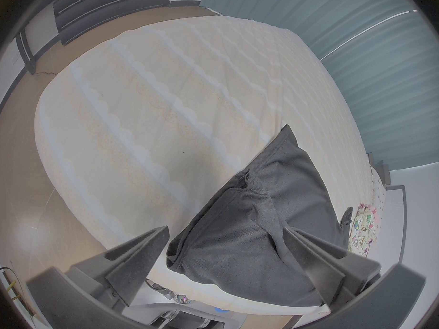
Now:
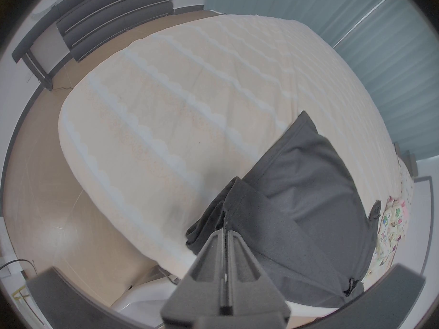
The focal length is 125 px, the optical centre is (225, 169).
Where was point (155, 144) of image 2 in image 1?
[137, 151]
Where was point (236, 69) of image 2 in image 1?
[226, 75]
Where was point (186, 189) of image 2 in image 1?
[169, 200]
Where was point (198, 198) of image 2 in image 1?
[181, 210]
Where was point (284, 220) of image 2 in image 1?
[263, 229]
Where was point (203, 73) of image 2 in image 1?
[192, 76]
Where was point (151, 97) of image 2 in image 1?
[135, 98]
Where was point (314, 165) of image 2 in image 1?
[292, 177]
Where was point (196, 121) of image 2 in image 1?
[181, 129]
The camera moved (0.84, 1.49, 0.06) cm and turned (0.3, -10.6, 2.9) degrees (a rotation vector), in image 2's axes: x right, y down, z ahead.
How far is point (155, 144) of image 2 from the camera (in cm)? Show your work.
Match in image 1: (137, 151)
Lens distortion: too large to triangulate
Estimated depth ~ 13.5 cm
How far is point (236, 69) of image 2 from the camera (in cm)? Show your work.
Match in image 1: (226, 75)
Lens distortion: too large to triangulate
Estimated depth ~ 18.9 cm
